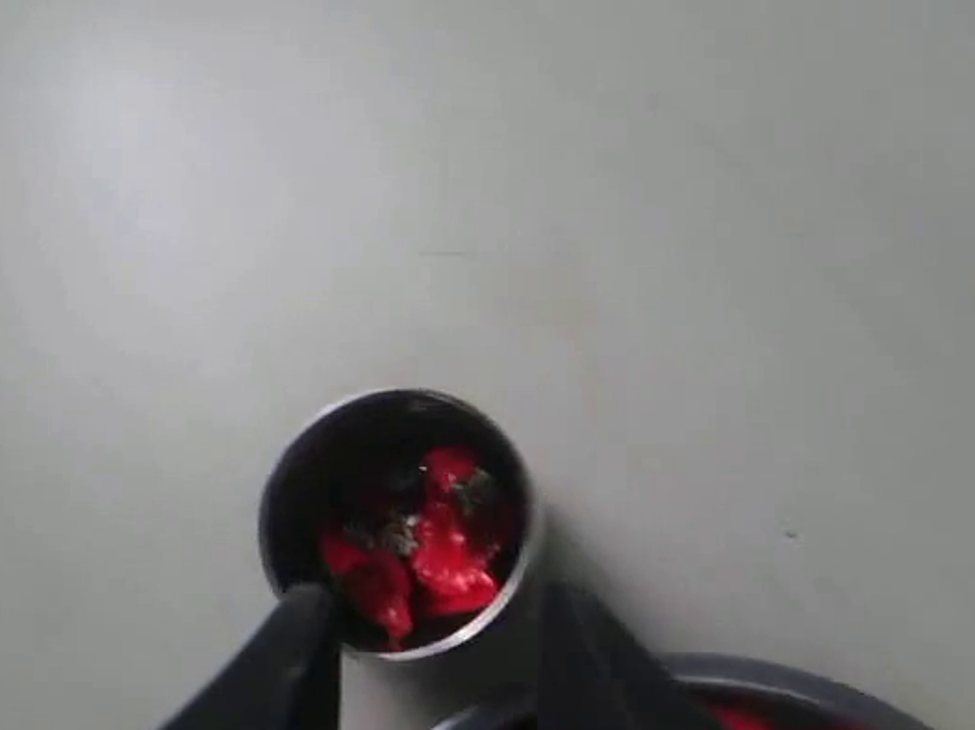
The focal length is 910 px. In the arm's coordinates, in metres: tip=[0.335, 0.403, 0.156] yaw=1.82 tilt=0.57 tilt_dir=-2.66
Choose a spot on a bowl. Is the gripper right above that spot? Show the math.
Bowl: at (371, 430)
Where the gripper would land: (492, 623)
Offset right in the image ~ -0.033 m
Offset up in the image ~ 0.048 m
Image right, in the arm's axes = (cos(yaw), sin(yaw)) = (cos(1.82), sin(1.82)) = (-0.247, 0.969)
Image up, in the arm's axes = (-sin(yaw), cos(yaw)) = (-0.969, -0.247)
Move = offset right * image right + offset up * image up = -0.033 * (-0.247, 0.969) + 0.048 * (-0.969, -0.247) = (-0.038, -0.044) m
Target = tip + move = (0.335, 0.403) + (-0.038, -0.044) = (0.297, 0.359) m
Length of the move = sqrt((-0.038)**2 + (-0.044)**2) = 0.058 m
Lined up (within 0.02 m)? 0.058 >= 0.02, so no
